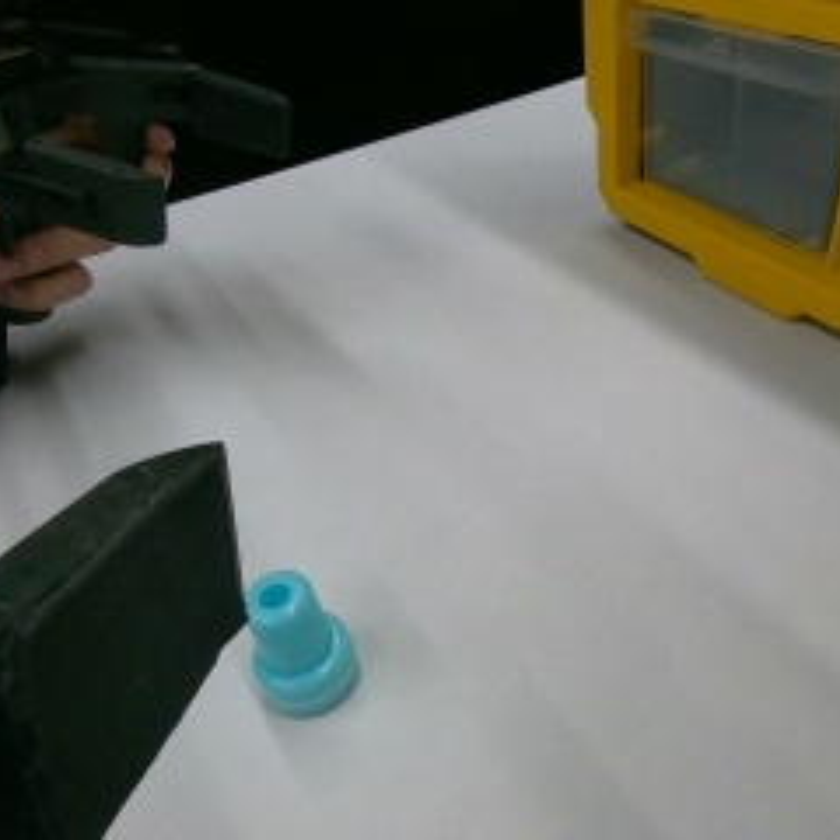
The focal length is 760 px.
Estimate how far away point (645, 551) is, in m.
0.234
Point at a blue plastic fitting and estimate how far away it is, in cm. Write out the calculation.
Pixel: (306, 670)
Edges: (275, 572), (321, 711)
Size in pixels = sqrt((321 - 275)^2 + (711 - 572)^2) = 146 px
True size ≈ 3.9 cm
Distance from the camera = focal length * true size / size in pixels = 760 * 3.9 / 146 = 20.3 cm
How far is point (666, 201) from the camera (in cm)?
36.1
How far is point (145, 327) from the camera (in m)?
0.359
